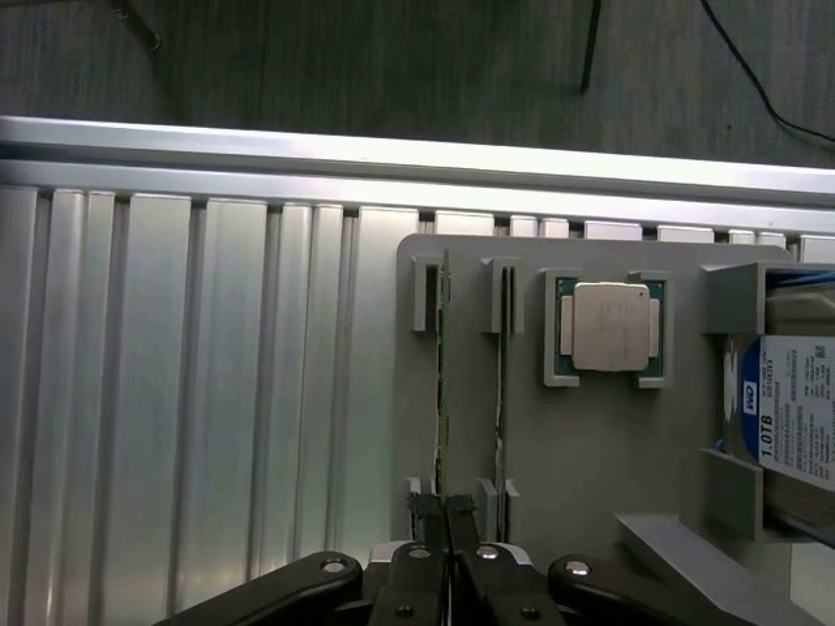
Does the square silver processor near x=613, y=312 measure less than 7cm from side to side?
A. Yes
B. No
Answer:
A
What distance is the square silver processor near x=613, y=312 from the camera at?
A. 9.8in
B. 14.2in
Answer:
A
